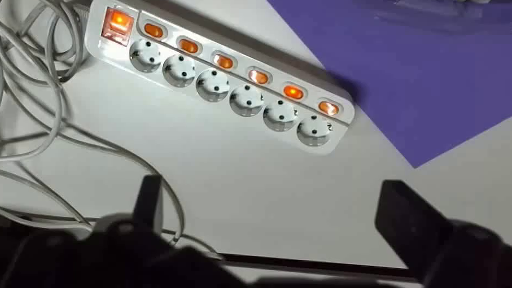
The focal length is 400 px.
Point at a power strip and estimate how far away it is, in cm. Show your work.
Position in the image: (142, 38)
Opposite edges: (89, 13), (346, 131)
Apparent size = √((346 − 89)² + (131 − 13)²) = 283 px
Real size ≈ 31.5 cm
Depth = focal length × real size ÷ apparent size = 400 × 31.5 ÷ 283 = 44.5 cm
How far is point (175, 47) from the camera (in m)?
0.449
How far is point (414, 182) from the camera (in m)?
0.504
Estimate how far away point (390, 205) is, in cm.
15.1
